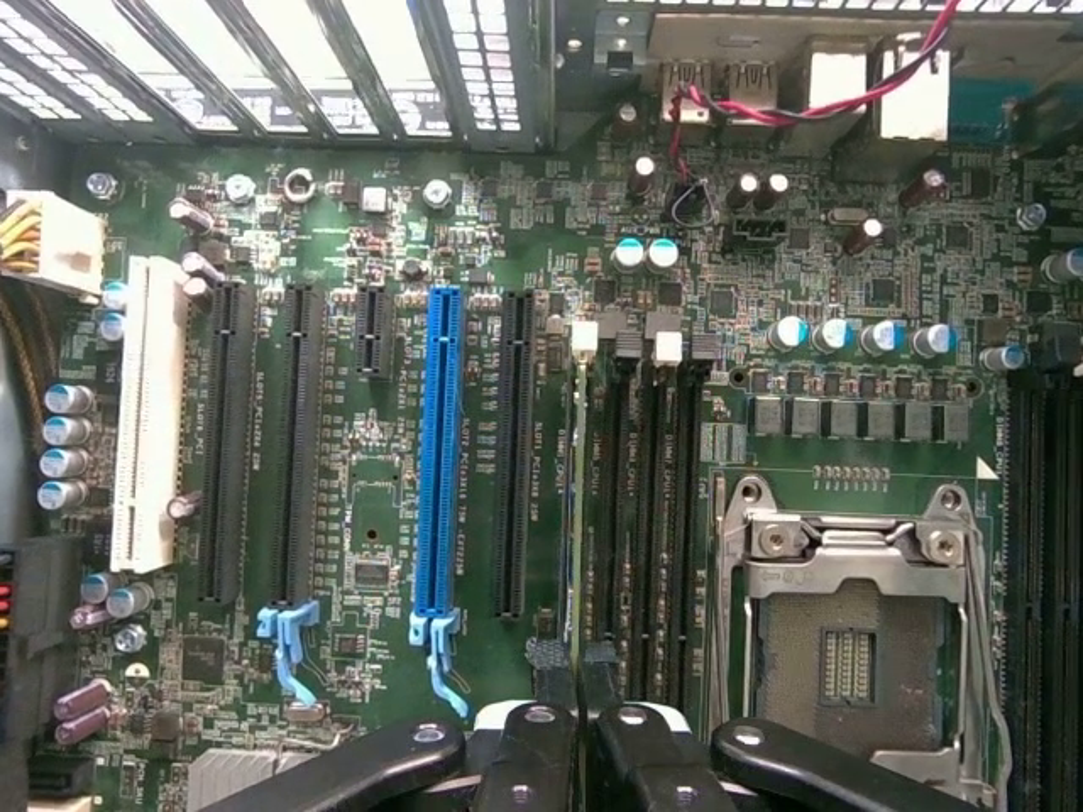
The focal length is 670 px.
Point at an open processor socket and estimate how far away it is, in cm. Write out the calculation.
Location: (846, 633)
Opposite edges: (715, 635), (989, 640)
Apparent size = sqrt((989 - 715)^2 + (640 - 635)^2) = 274 px
True size ≈ 7.5 cm
Distance = focal length * true size / apparent size = 670 * 7.5 / 274 = 18.3 cm
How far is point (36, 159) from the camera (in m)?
0.19
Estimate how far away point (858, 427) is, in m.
0.18
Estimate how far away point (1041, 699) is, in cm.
18.2
